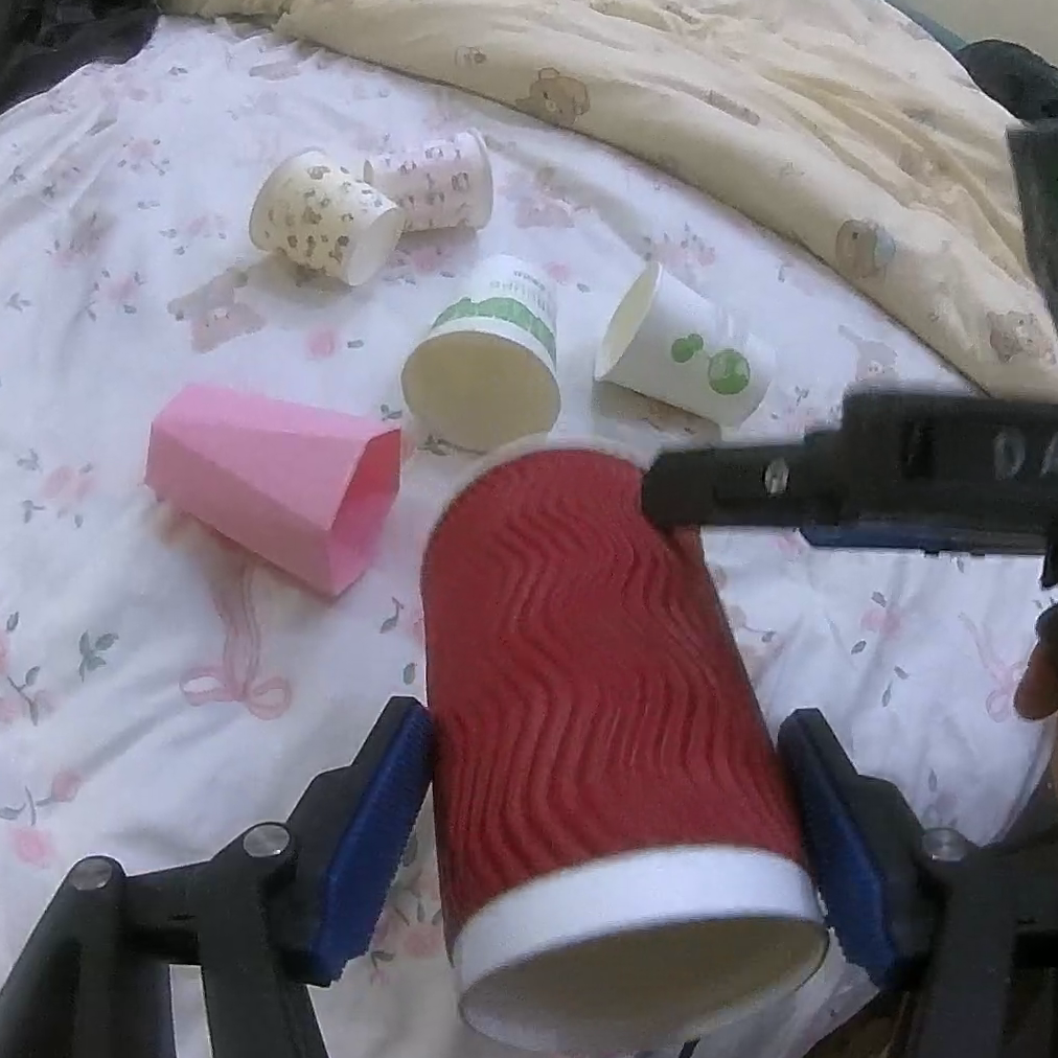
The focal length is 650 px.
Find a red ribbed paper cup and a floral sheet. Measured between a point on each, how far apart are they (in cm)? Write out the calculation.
Red ribbed paper cup: at (620, 840), depth: about 7.9 cm
Floral sheet: at (91, 674), depth: about 18.8 cm
Offset in the image plane: about 20.1 cm
Depth offset = 18.8 - 7.9 = 10.9 cm
Straight-line distance = sqrt(offset in the image plane^2 + depth offset^2) = sqrt(20.1^2 + 10.9^2) = 22.9 cm
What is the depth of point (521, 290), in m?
0.278
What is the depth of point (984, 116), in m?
0.561
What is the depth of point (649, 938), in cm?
7.2
